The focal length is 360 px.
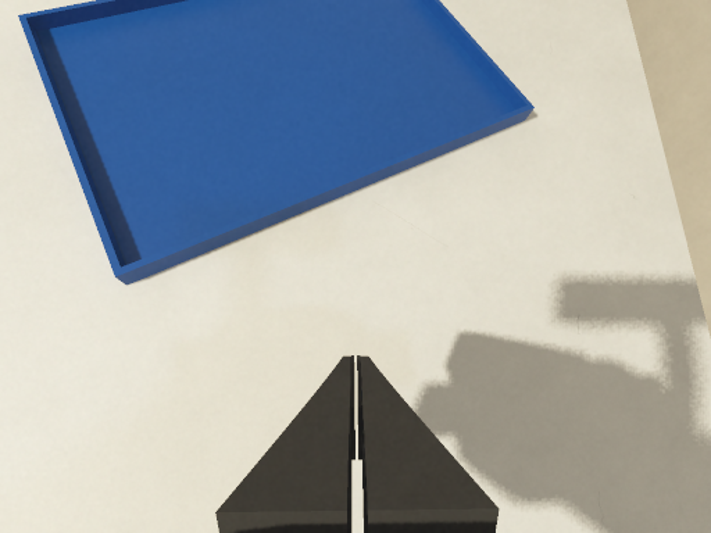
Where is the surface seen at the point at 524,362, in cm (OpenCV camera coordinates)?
(8.4, 4.8, 17.9)

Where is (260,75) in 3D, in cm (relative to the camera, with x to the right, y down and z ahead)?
(-5.9, -11.9, 22.5)

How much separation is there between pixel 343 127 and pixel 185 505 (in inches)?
7.96

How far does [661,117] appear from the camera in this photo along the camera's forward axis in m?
0.563

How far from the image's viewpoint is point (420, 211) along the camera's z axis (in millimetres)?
205

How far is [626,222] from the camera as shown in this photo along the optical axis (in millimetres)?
220

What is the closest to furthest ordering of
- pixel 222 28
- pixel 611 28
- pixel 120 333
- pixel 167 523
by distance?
pixel 167 523
pixel 120 333
pixel 222 28
pixel 611 28

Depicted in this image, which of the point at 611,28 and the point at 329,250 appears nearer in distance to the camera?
the point at 329,250

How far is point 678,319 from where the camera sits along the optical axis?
199 millimetres

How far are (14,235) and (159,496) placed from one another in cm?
13.8

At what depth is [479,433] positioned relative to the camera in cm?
16.3

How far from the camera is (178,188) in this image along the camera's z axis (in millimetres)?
188

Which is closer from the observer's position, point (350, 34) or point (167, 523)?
point (167, 523)

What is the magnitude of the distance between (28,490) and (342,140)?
0.692 feet

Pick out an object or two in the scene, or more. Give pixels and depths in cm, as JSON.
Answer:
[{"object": "tray", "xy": [253, 110], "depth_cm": 21.4}]

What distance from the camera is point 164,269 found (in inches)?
6.85

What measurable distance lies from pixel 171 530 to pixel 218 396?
0.049m

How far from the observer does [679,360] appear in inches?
7.47
